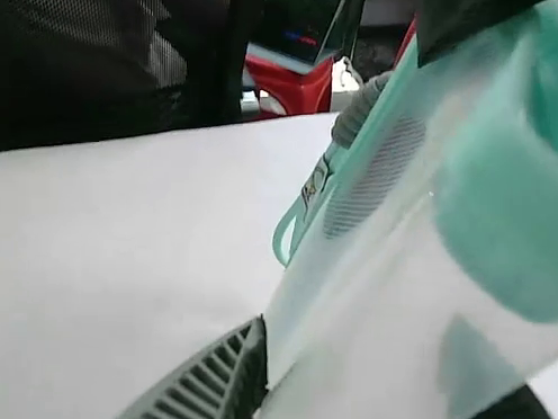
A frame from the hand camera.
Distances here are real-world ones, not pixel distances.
Between the point at (182, 399) and the point at (218, 229), the distance is 28.9 cm.
In camera coordinates, the point at (218, 229) has a depth of 38.2 cm.
As for the point at (263, 137) and the point at (278, 267), the farther away is the point at (263, 137).
